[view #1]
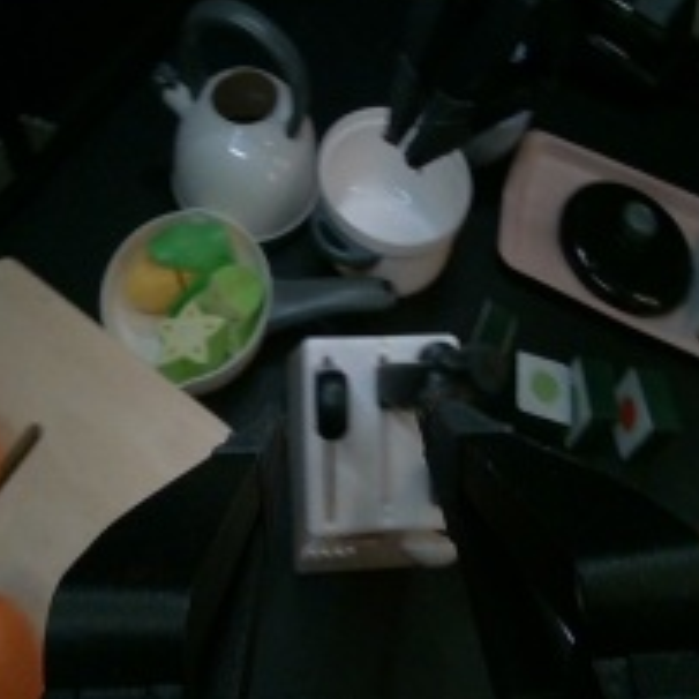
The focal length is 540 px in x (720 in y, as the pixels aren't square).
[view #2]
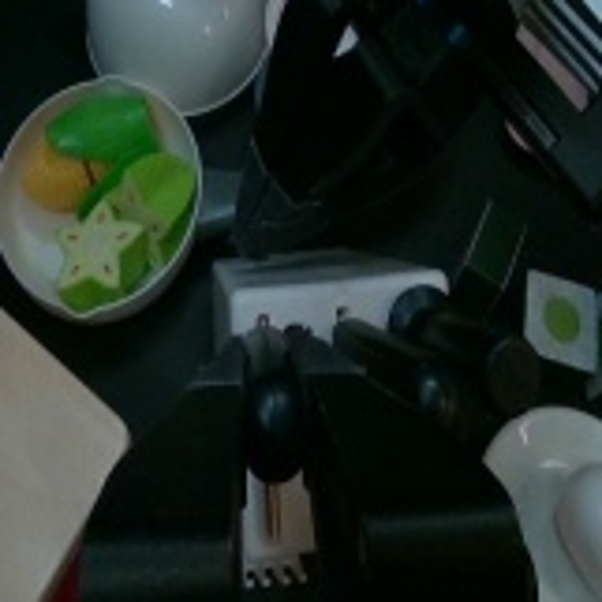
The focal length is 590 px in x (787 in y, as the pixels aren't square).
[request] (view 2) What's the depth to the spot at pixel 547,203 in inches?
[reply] 14.1 inches
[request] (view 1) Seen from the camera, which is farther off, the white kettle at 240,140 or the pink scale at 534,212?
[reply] The pink scale
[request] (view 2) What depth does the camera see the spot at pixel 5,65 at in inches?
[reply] 14.0 inches
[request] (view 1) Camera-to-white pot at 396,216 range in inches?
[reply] 17.1 inches
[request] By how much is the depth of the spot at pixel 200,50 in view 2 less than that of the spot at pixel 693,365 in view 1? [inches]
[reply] 3.2 inches
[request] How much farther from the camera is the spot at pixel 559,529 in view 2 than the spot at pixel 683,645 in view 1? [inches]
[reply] 7.7 inches
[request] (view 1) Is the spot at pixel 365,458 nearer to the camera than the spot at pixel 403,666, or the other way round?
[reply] The spot at pixel 365,458
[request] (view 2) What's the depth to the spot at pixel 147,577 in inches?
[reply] 2.8 inches
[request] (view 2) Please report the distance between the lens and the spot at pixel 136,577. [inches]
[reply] 2.7 inches
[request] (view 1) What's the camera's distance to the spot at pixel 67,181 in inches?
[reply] 16.8 inches
